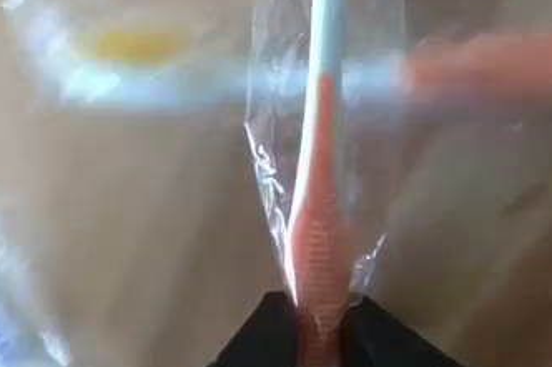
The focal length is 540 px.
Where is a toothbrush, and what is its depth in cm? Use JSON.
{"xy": [316, 259], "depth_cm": 9.9}
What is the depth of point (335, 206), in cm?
9.9
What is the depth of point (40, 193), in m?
0.131
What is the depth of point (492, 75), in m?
0.091
